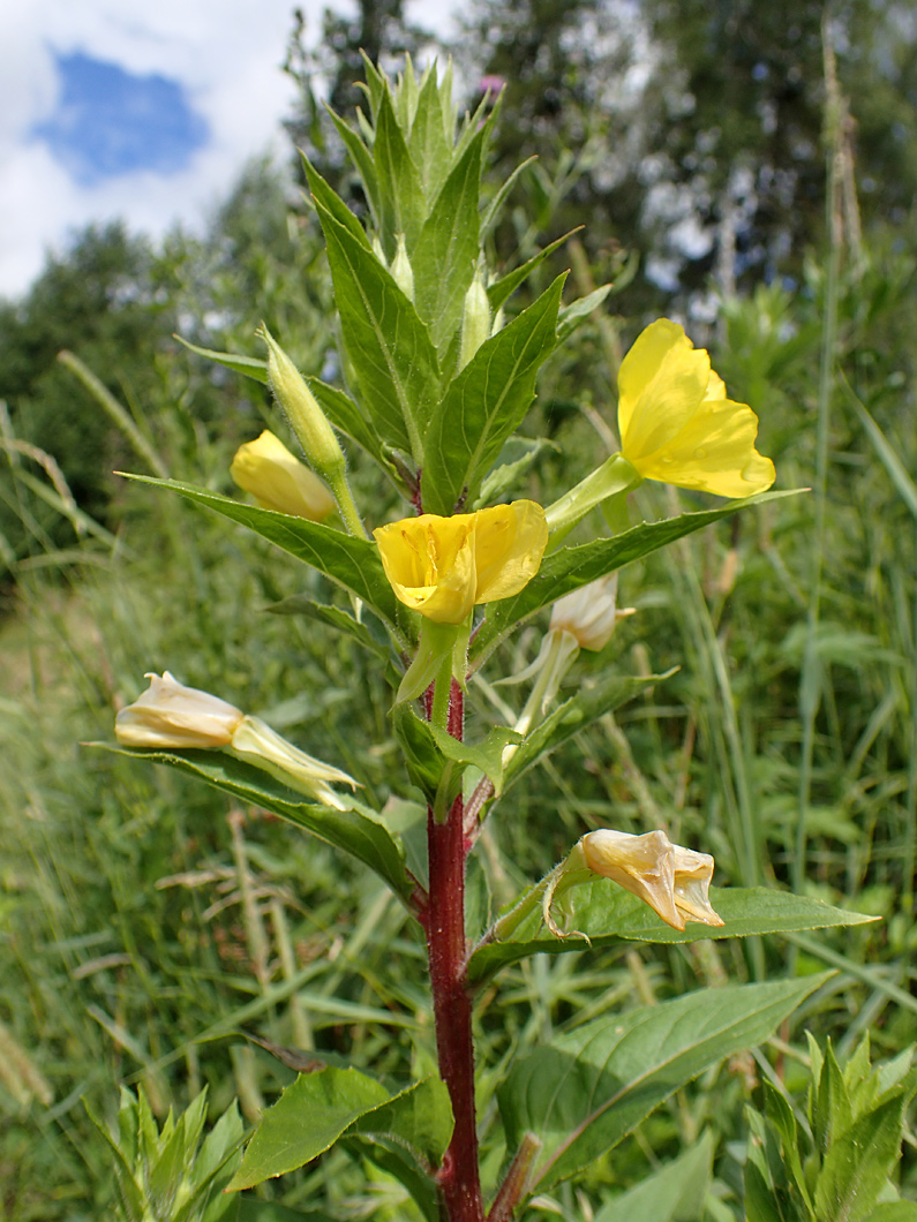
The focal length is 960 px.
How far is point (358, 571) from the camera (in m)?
0.169
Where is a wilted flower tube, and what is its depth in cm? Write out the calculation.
Location: (225, 732)
Edges: (127, 706), (352, 786)
Size in pixels = √((352 - 127)² + (786 - 706)²) = 239 px
Real size ≈ 4.7 cm
Distance from the camera = focal length × real size / size in pixels = 960 × 4.7 / 239 = 18.9 cm
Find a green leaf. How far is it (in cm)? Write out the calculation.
Location: (645, 927)
Edges: (472, 956), (872, 919)
Size in pixels = √((872 - 472)² + (956 - 919)²) = 402 px
Real size ≈ 7.1 cm
Distance from the camera = focal length × real size / size in pixels = 960 × 7.1 / 402 = 17.0 cm
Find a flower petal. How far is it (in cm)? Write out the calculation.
Location: (658, 389)
Edges: (633, 465), (677, 324)
Size in pixels = √((677 - 633)² + (465 - 324)²) = 148 px
Real size ≈ 2.8 cm
Distance from the camera = focal length × real size / size in pixels = 960 × 2.8 / 148 = 18.2 cm
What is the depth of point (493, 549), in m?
0.158
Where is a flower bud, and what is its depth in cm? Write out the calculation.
Location: (303, 412)
Edges: (262, 326), (338, 481)
Size in pixels = √((338 - 262)² + (481 - 326)²) = 173 px
Real size ≈ 3.2 cm
Distance from the camera = focal length × real size / size in pixels = 960 × 3.2 / 173 = 17.8 cm
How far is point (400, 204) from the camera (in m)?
0.195
